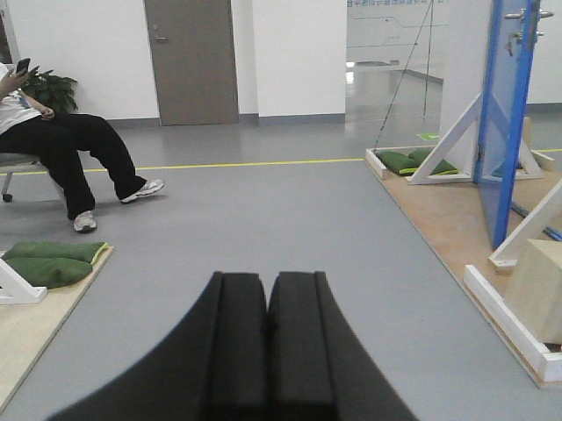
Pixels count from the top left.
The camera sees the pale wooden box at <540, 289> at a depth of 1.29 m.
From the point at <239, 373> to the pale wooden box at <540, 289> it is 1.47 m.
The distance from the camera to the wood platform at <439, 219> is 2.29 m.
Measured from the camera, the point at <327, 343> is 0.09 m away.
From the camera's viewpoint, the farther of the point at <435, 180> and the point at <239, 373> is the point at <435, 180>.
